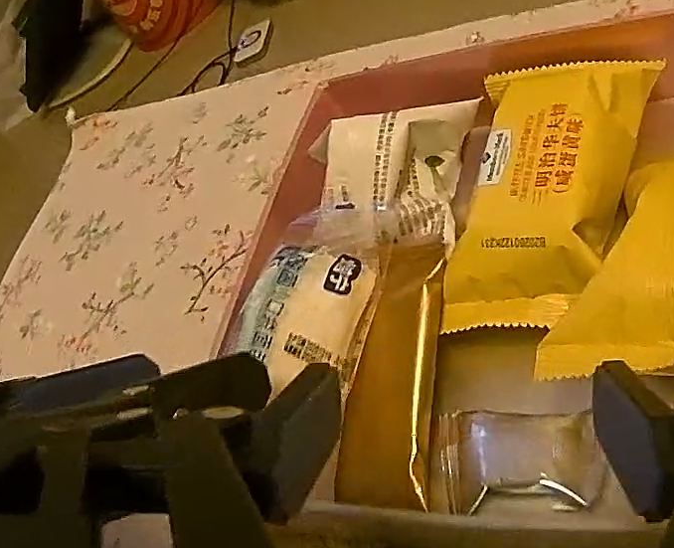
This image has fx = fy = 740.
Pixel (423,45) — depth? Round it.
The distance from the camera to pixel (423,45) is 40 centimeters.
Distance of pixel (343,33) from the lens? Round it.
From the viewpoint of this photo, pixel (343,33) is 107 centimeters away.
does the camera sit more than 60 centimeters from pixel (202,74)
Yep.
Give the 3D distance separating pixel (271,243) and pixel (120,40). Round it.
The Euclidean distance from pixel (271,243) to pixel (120,40) measures 140 centimeters.
